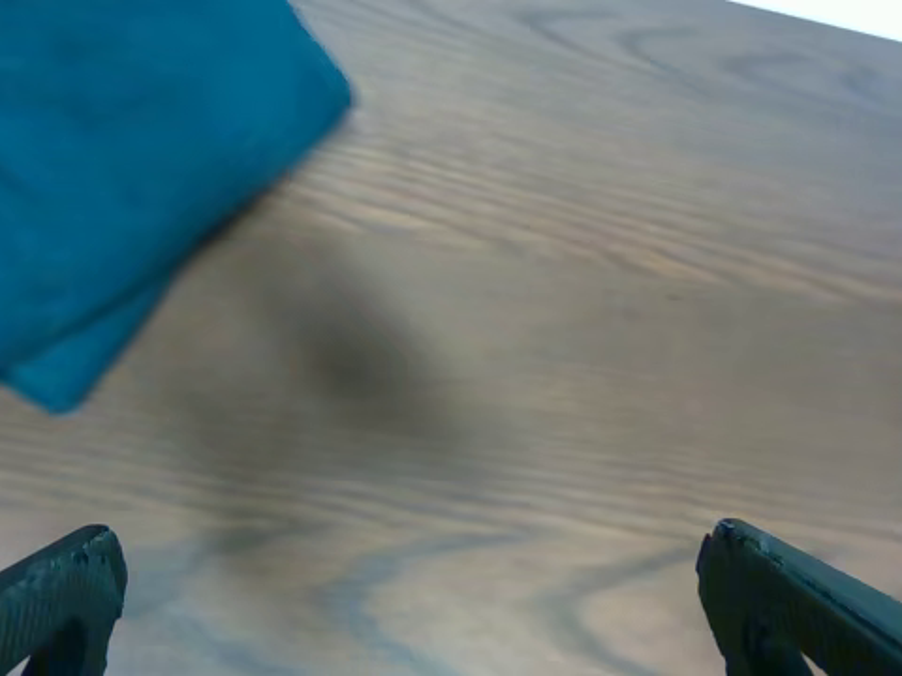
offset fingertips→the navy cloth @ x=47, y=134, gripper frame, all three axes
A. right: 165 millimeters, down: 35 millimeters and forward: 216 millimeters B. right: 165 millimeters, up: 35 millimeters and forward: 216 millimeters C. left: 165 millimeters, down: 35 millimeters and forward: 216 millimeters D. left: 165 millimeters, up: 35 millimeters and forward: 216 millimeters
-> D
